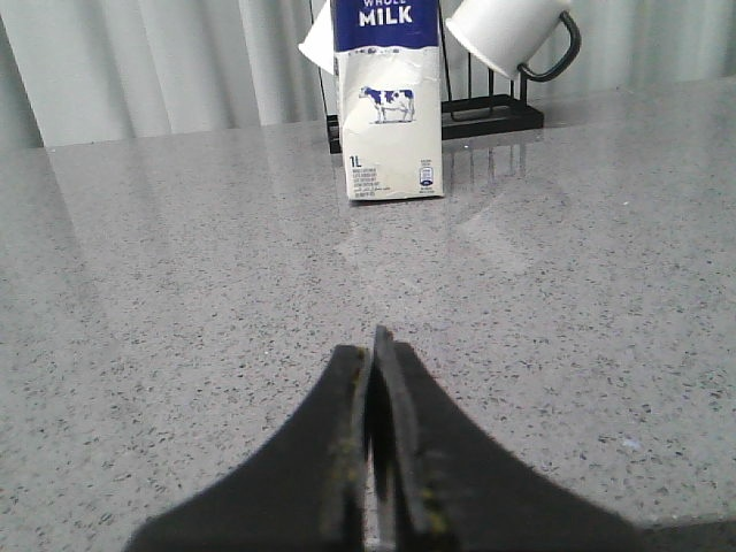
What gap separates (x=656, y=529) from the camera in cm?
16.8

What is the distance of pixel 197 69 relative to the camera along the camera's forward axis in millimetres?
715

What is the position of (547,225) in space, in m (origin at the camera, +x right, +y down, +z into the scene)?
(0.116, -0.017, 0.368)

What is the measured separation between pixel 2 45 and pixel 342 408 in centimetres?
80.3

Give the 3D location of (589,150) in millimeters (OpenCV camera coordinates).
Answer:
(196, -92, 508)

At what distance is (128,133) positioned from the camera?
0.745 m

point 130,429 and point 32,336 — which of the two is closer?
point 130,429

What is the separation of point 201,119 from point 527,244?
531 mm

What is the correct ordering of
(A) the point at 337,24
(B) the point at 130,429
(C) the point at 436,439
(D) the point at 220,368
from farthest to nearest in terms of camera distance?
(A) the point at 337,24, (D) the point at 220,368, (B) the point at 130,429, (C) the point at 436,439

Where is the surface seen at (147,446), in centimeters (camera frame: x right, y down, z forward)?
(-8.4, 7.4, 21.8)

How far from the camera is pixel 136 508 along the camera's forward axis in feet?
0.631

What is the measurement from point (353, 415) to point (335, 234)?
0.308m

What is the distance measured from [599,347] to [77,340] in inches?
9.99

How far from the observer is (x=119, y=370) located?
0.874ft

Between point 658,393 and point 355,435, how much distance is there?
0.596 ft

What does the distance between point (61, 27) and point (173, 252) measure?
462mm

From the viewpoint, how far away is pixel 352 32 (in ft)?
1.249

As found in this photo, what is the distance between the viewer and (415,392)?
90 mm

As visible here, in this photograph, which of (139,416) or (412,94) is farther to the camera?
(412,94)

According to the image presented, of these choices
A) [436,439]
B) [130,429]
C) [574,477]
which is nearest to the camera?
[436,439]

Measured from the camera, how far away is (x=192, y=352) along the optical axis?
0.273 m

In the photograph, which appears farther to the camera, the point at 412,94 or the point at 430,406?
the point at 412,94

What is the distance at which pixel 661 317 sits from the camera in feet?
0.862
